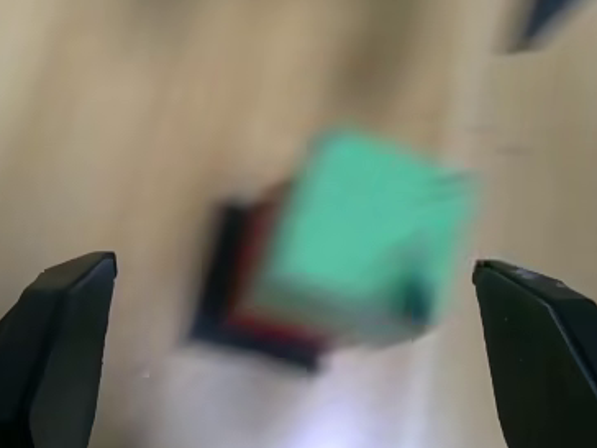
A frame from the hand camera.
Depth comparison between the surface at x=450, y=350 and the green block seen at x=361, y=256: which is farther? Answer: The surface at x=450, y=350.
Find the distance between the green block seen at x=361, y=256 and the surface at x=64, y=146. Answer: 12.1 cm.
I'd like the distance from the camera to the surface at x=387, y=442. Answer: 21.0 cm.
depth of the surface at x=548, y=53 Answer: 28.1 cm.
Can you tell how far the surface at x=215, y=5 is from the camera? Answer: 24.8 cm.
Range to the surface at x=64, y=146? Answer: 21.6 cm.
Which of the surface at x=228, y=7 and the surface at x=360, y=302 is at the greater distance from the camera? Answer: The surface at x=228, y=7.
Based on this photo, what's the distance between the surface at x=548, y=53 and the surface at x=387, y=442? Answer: 17.6 cm.
